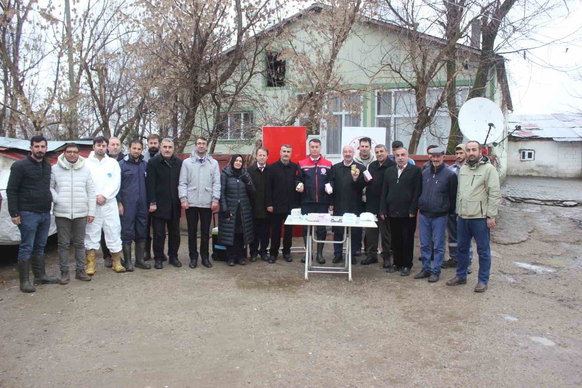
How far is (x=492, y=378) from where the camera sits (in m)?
3.44

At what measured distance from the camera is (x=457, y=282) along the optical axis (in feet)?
19.1

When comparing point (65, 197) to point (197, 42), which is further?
point (197, 42)

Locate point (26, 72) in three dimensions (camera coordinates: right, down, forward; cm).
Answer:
(-755, -346, 1275)

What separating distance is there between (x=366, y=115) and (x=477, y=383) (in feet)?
36.2

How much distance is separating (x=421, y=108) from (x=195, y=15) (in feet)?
18.8

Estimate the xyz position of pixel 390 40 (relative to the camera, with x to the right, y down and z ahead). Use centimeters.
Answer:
(281, -433, 1260)

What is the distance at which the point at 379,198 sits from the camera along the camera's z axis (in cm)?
668

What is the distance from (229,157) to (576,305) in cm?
718

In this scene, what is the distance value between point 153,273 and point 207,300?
144cm

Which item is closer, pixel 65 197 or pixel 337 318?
pixel 337 318

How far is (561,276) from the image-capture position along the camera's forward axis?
6.43 m

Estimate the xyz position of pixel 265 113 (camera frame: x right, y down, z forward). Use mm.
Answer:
(-646, -2069, 11422)

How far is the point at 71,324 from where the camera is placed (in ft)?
14.9

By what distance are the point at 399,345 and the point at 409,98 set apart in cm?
961

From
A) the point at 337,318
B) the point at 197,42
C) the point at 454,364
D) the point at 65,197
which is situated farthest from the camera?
the point at 197,42

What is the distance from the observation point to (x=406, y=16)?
35.2 feet

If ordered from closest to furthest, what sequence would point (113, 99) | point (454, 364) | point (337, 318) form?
point (454, 364)
point (337, 318)
point (113, 99)

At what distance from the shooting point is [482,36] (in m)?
10.6

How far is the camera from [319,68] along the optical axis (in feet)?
34.2

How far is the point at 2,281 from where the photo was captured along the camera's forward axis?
19.9 ft

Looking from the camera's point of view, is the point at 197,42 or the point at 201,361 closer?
the point at 201,361

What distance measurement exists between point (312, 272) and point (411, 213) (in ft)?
5.37
